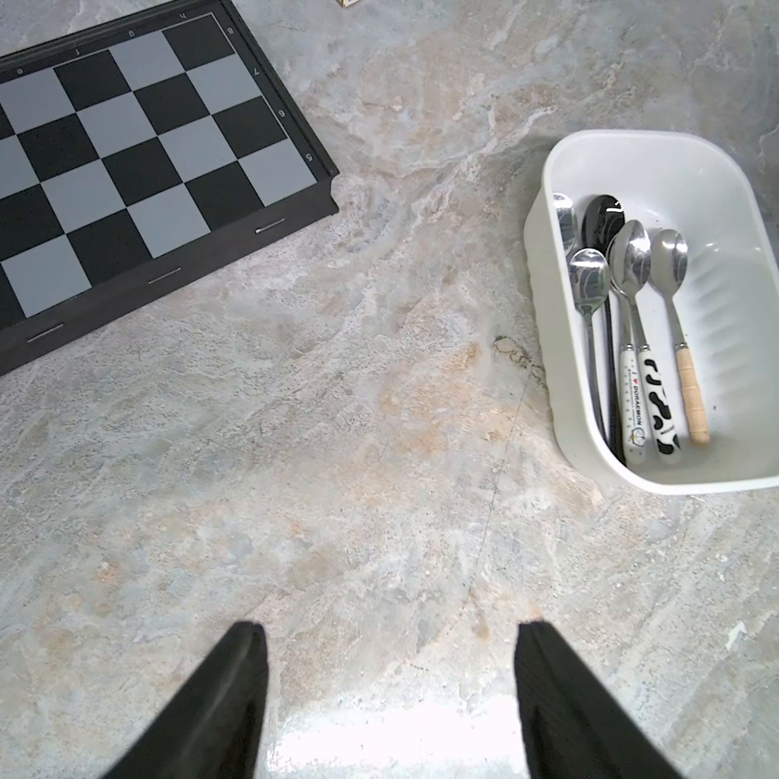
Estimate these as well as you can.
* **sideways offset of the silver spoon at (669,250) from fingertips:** 23 centimetres right
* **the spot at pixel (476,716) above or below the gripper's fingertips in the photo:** below
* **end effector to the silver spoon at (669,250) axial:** 31 centimetres
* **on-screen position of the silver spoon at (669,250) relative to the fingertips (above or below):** above
